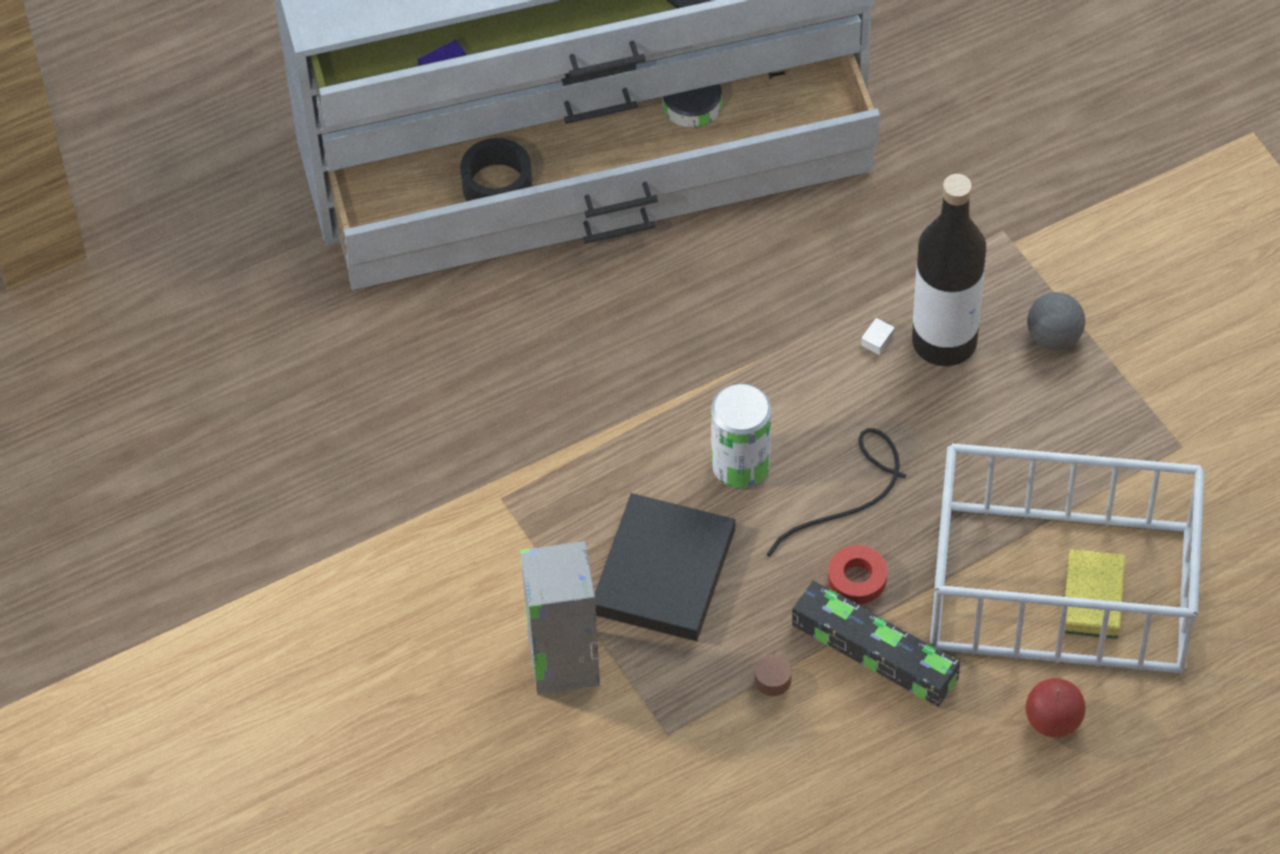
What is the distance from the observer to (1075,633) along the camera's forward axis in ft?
13.842

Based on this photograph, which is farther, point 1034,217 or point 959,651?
point 1034,217

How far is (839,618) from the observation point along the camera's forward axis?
4.194 m

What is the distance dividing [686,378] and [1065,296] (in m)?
1.065

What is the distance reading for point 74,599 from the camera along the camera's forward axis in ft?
17.037

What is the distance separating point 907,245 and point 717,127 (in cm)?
31.9

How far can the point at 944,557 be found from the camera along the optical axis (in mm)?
4126

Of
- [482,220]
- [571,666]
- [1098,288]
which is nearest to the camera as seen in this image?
[571,666]

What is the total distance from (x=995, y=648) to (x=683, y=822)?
1.304 feet

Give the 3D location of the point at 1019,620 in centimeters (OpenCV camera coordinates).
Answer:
(40.8, 20.8, 413.7)

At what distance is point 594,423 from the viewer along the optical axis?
17.477ft

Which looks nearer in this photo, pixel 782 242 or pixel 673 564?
pixel 673 564

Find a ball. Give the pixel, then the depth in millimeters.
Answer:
(1056,321), 4372 millimeters

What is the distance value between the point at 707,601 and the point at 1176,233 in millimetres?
750

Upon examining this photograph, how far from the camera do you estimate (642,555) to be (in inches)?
167.66

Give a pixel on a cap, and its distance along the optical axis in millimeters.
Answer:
(773, 675), 4177 millimeters

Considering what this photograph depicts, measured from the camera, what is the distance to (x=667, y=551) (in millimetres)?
4261

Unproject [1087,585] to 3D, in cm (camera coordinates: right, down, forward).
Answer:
(49.2, 17.4, 422.7)

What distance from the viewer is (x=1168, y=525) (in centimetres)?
428.2
